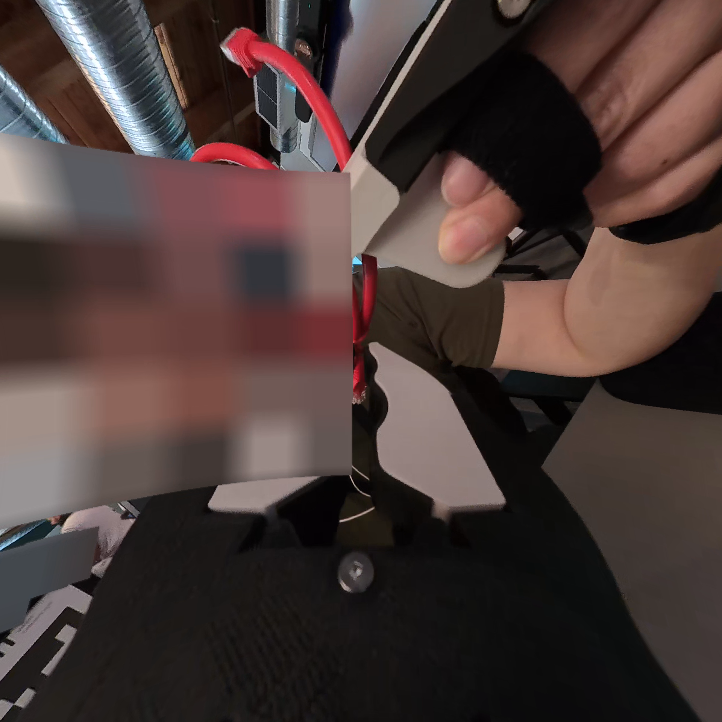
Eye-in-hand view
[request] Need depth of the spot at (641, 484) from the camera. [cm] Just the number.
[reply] 23.4
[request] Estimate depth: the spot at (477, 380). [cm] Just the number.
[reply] 51.7
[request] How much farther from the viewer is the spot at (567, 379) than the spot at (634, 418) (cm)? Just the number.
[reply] 22.8
